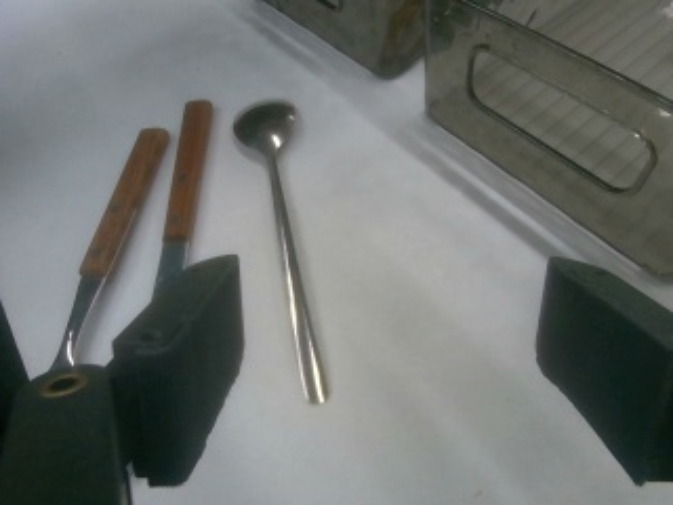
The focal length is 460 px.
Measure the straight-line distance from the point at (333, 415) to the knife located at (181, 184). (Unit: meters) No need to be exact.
approximately 0.14 meters

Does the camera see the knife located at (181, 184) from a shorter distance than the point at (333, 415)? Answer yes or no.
no

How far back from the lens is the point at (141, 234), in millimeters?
approximately 241 millimeters

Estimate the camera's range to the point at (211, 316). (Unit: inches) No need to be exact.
approximately 3 inches

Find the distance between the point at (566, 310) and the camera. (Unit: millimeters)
approximately 88 millimeters

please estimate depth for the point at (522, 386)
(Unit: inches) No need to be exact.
approximately 7 inches

